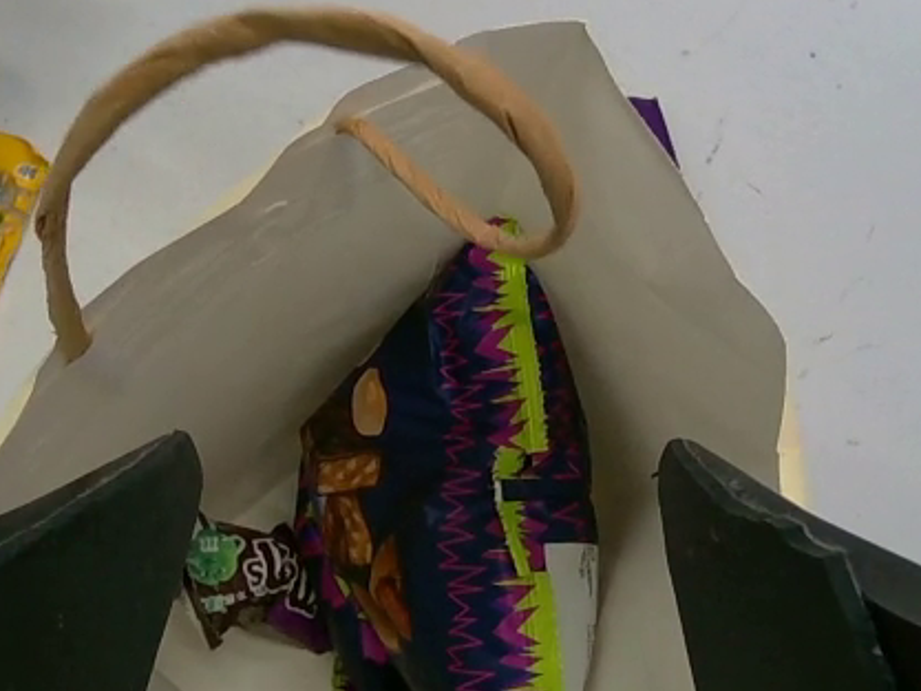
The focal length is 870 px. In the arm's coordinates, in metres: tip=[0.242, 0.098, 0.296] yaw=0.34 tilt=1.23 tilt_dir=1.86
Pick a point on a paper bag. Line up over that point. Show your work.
Paper bag: pixel (641, 259)
Spot straight below the gripper: (372, 564)
Offset right in the picture ≈ 0.055 m
Offset up in the picture ≈ 0.058 m
Picture right, in the arm's axes = (cos(yaw), sin(yaw)) = (cos(0.34), sin(0.34)) = (0.943, 0.333)
Picture up, in the arm's axes = (-sin(yaw), cos(yaw)) = (-0.333, 0.943)
Move = offset right × picture right + offset up × picture up = 0.055 × (0.943, 0.333) + 0.058 × (-0.333, 0.943) = (0.033, 0.073) m
Goal = tip + move = (0.242, 0.098) + (0.033, 0.073) = (0.275, 0.171) m
Length of the move = √(0.033² + 0.073²) = 0.080 m
Lined up to begin with (within 0.02 m)? 0.080 ≥ 0.02, so no
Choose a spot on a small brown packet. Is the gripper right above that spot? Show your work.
Small brown packet: pixel (255, 575)
Spot straight below the gripper: (372, 564)
Offset right in the picture ≈ -0.045 m
Offset up in the picture ≈ 0.001 m
Picture right, in the arm's axes = (cos(yaw), sin(yaw)) = (cos(0.34), sin(0.34)) = (0.943, 0.333)
Picture up, in the arm's axes = (-sin(yaw), cos(yaw)) = (-0.333, 0.943)
Move = offset right × picture right + offset up × picture up = -0.045 × (0.943, 0.333) + 0.001 × (-0.333, 0.943) = (-0.043, -0.014) m
Goal = tip + move = (0.242, 0.098) + (-0.043, -0.014) = (0.199, 0.084) m
Length of the move = √((-0.043)² + (-0.014)²) = 0.045 m
Lined up (within 0.02 m)? 0.045 ≥ 0.02, so no
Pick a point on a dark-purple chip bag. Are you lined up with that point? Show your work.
Dark-purple chip bag: pixel (487, 524)
Spot straight below the gripper: (372, 564)
Offset right in the picture ≈ 0.037 m
Offset up in the picture ≈ 0.010 m
Picture right, in the arm's axes = (cos(yaw), sin(yaw)) = (cos(0.34), sin(0.34)) = (0.943, 0.333)
Picture up, in the arm's axes = (-sin(yaw), cos(yaw)) = (-0.333, 0.943)
Move = offset right × picture right + offset up × picture up = 0.037 × (0.943, 0.333) + 0.010 × (-0.333, 0.943) = (0.032, 0.022) m
Goal = tip + move = (0.242, 0.098) + (0.032, 0.022) = (0.274, 0.120) m
Length of the move = √(0.032² + 0.022²) = 0.039 m
Lined up (within 0.02 m)? 0.039 ≥ 0.02, so no
